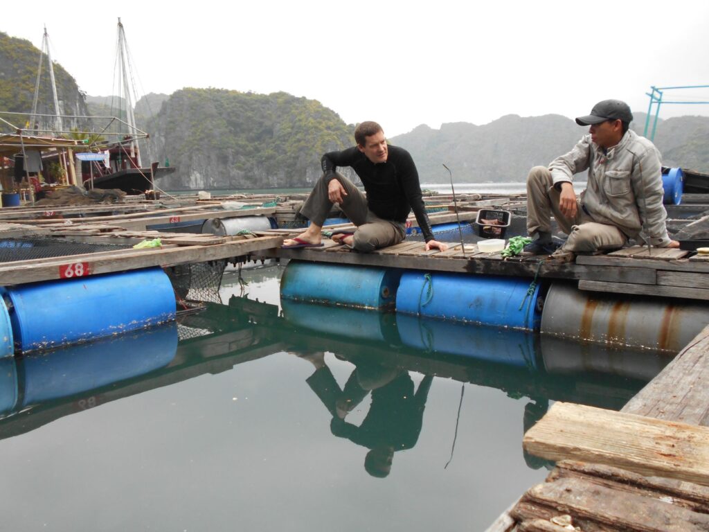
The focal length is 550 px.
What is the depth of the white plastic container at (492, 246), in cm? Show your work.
Edges: (476, 246), (505, 246)
Physical span ≈ 28.7 cm
Span in the image = 505 − 476 = 29 px
Depth = focal length × physical span ÷ span in the image = 550 × 28.7 ÷ 29 = 544.3 cm
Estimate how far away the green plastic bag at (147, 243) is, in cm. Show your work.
Edges: (133, 246), (161, 242)
Physical span ≈ 32.0 cm
Span in the image = √((161 − 133)² + (246 − 242)²) = 28 px
Depth = focal length × physical span ÷ span in the image = 550 × 32.0 ÷ 28 = 628.6 cm
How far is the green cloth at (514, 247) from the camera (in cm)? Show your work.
Edges: (523, 236), (505, 259)
Physical span ≈ 27.3 cm
Span in the image = √((523 − 505)² + (259 − 236)²) = 29 px
Depth = focal length × physical span ÷ span in the image = 550 × 27.3 ÷ 29 = 517.8 cm
